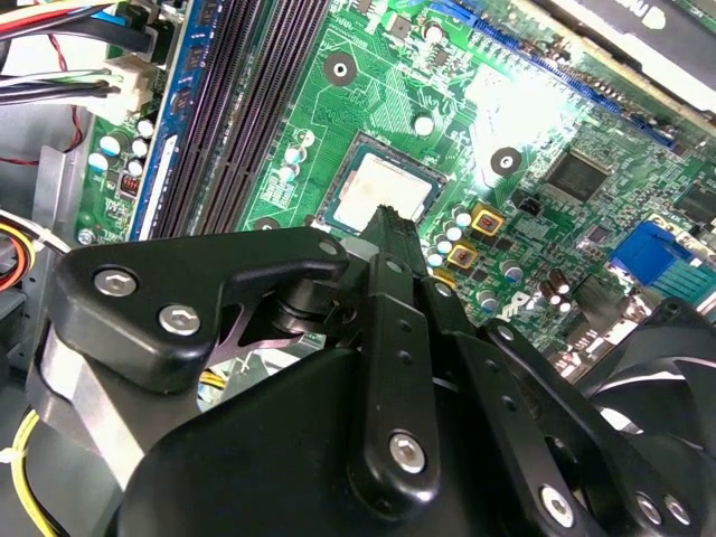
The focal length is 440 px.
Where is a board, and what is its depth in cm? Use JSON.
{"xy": [488, 100], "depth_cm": 16.9}
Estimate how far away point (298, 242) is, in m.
0.11
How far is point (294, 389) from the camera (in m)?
0.07
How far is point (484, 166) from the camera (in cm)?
18.2
